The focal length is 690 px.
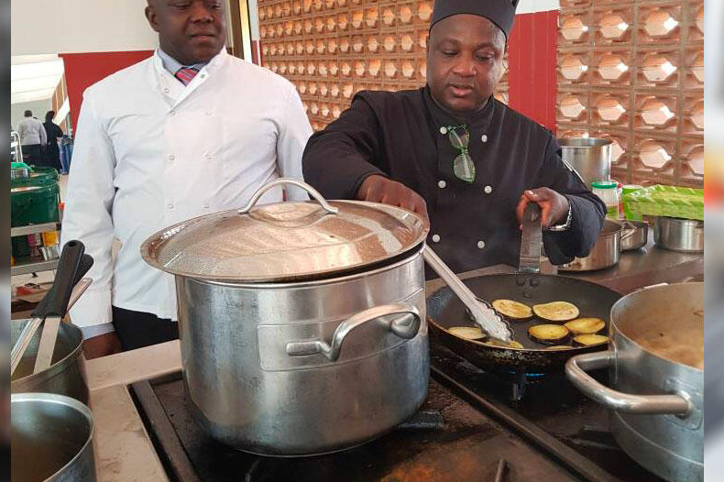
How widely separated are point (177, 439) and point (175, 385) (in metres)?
0.20

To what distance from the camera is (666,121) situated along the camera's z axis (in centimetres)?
272

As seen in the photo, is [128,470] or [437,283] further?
[437,283]

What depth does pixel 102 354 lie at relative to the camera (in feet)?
6.90

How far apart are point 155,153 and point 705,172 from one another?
2.06 metres

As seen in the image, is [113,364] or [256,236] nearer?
[256,236]

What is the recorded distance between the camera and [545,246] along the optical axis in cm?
180

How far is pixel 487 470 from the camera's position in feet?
2.68

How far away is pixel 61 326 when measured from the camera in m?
0.93

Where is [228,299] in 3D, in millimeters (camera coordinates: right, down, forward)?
(-155, 67, 798)

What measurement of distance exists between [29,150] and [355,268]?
218 inches

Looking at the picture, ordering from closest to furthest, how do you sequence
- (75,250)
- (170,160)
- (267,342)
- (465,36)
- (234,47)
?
(267,342) → (75,250) → (465,36) → (170,160) → (234,47)

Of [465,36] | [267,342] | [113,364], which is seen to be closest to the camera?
[267,342]

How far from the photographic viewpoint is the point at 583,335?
1.14 m

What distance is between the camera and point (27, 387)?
75 cm

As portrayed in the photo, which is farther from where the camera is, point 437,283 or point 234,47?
point 234,47

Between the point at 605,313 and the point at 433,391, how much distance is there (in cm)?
43

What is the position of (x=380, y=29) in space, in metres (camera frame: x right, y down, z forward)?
(0.12, -1.36, 4.38)

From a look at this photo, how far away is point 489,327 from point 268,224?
0.41m

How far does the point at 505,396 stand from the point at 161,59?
1.68 meters

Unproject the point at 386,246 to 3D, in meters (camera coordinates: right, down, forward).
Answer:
(0.03, 0.01, 0.84)

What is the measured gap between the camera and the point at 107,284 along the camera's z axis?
2.15m

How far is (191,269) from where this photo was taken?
2.63 feet
